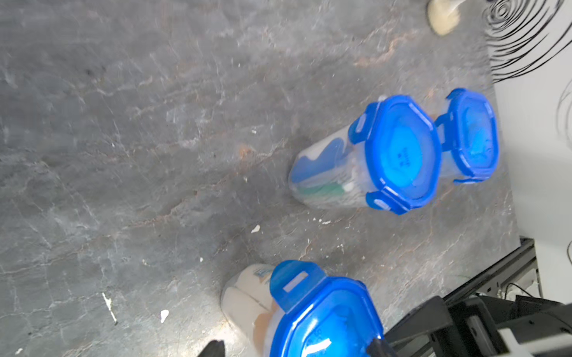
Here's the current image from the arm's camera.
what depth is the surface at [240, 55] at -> Roughly 31 centimetres.
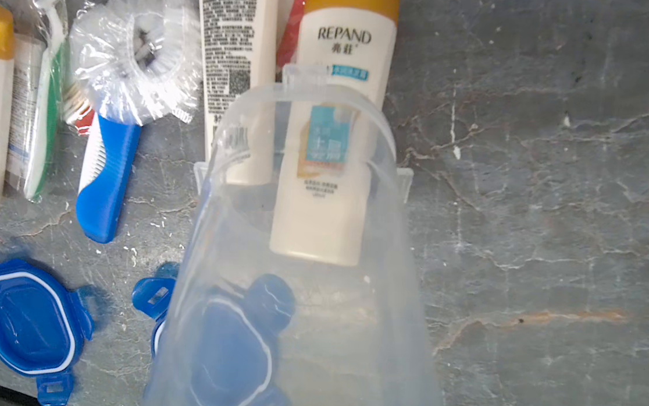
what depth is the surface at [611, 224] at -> Roughly 21 centimetres.
